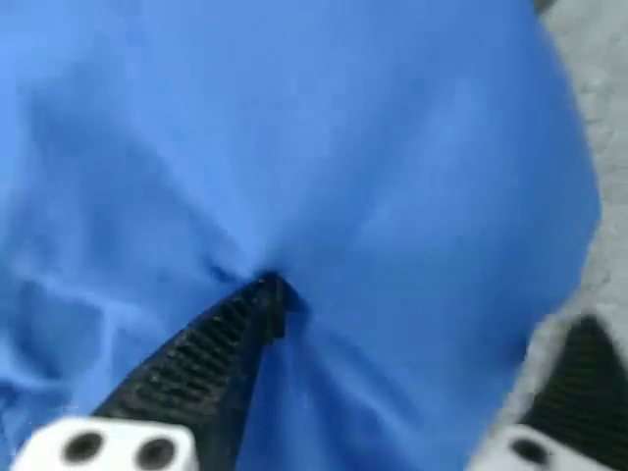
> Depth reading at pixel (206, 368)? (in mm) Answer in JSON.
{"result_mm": 96}
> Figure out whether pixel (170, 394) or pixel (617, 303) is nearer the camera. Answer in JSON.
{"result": "pixel (170, 394)"}
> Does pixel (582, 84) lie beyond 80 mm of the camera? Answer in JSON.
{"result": true}
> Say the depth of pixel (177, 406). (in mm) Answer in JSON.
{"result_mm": 85}
